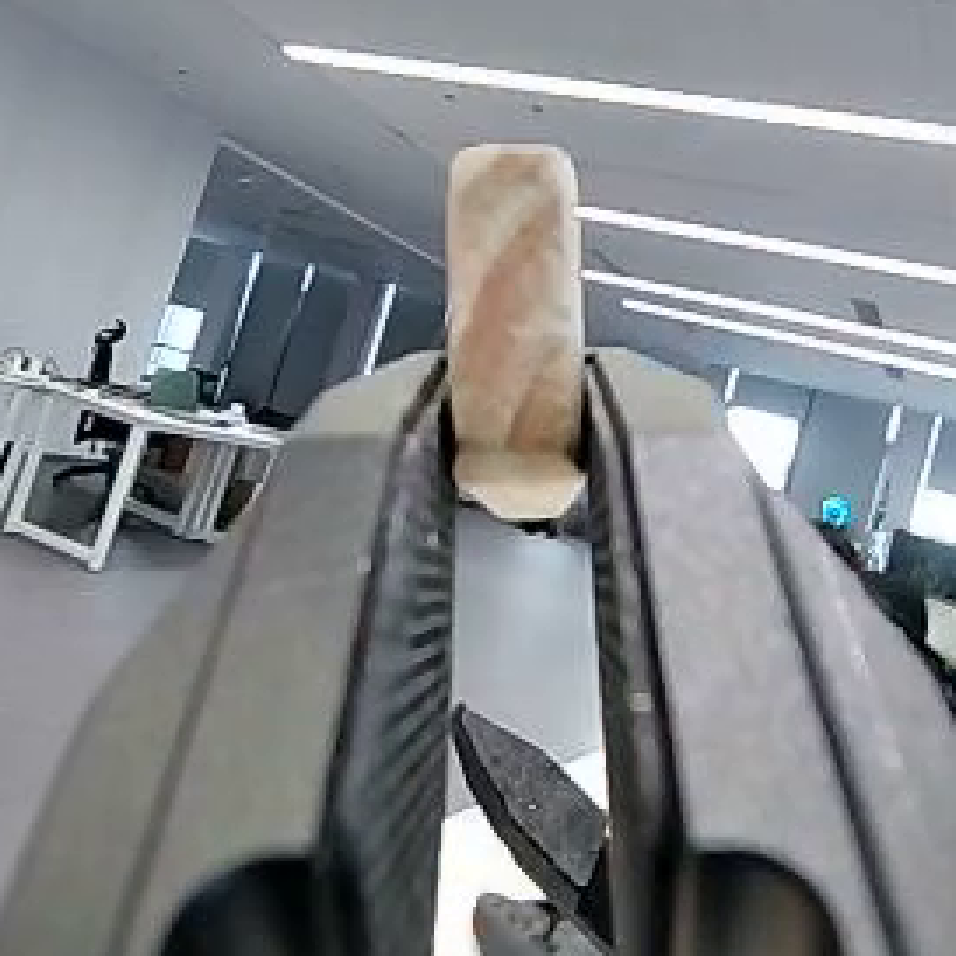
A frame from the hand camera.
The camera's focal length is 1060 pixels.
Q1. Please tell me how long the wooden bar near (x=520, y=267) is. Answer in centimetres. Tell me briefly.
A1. The longest measurement of the wooden bar near (x=520, y=267) is around 3.6 cm.

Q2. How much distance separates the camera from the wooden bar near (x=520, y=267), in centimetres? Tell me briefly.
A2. The camera is separated from the wooden bar near (x=520, y=267) by 9.6 cm.

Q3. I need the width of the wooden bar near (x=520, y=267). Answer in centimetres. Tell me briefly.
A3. Side to side, the width of the wooden bar near (x=520, y=267) is about 1.2 cm.

